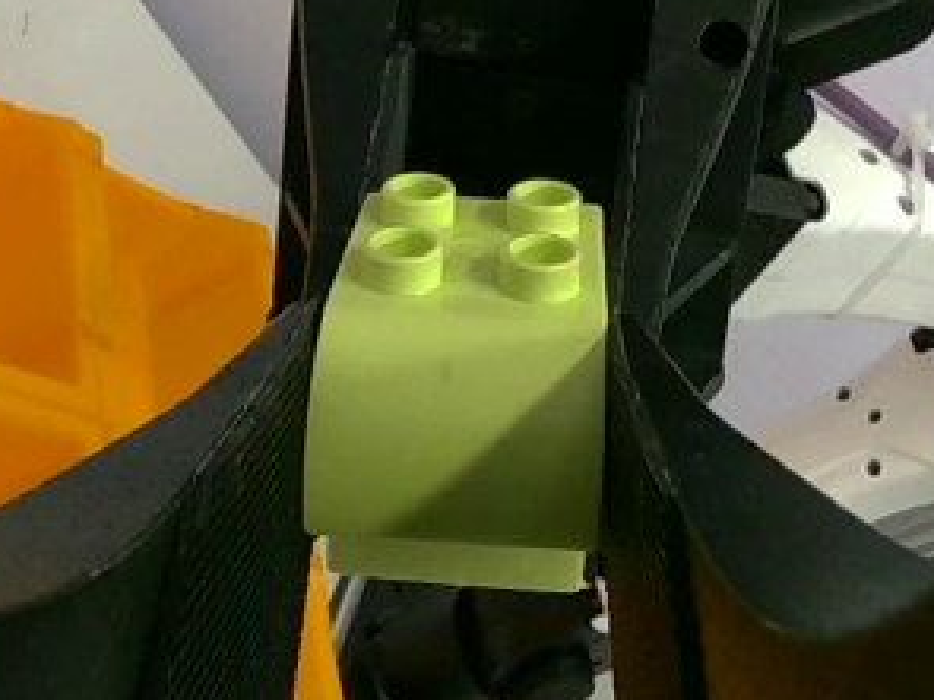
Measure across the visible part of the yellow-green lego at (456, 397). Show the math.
Actual size: about 4.6 cm
Opposite edges: (447, 582), (467, 196)
Size in pixels = sqrt((467 - 447)^2 + (582 - 196)^2) = 387 px
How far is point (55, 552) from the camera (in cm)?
7.8
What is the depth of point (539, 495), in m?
0.132
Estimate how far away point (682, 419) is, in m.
0.107
